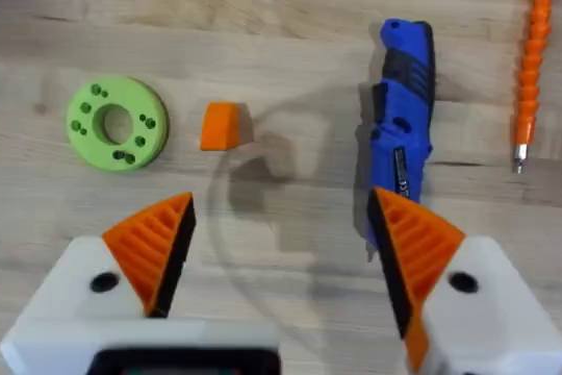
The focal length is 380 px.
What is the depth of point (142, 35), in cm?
35.8
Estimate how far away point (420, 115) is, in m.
0.326
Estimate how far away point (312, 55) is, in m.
0.357
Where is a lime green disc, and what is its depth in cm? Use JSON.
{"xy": [109, 92], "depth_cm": 34.5}
